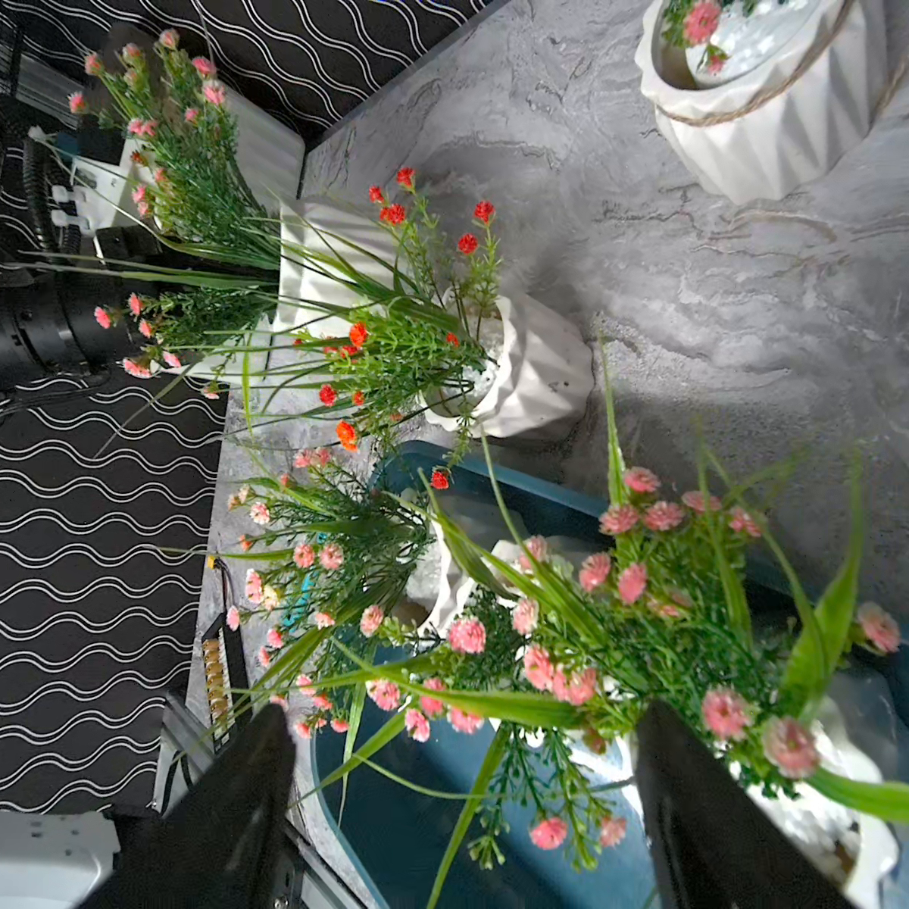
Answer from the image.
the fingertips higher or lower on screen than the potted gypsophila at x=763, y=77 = lower
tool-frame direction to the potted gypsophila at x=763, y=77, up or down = up
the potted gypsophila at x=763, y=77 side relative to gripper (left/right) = right
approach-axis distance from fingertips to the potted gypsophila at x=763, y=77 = 18.0cm
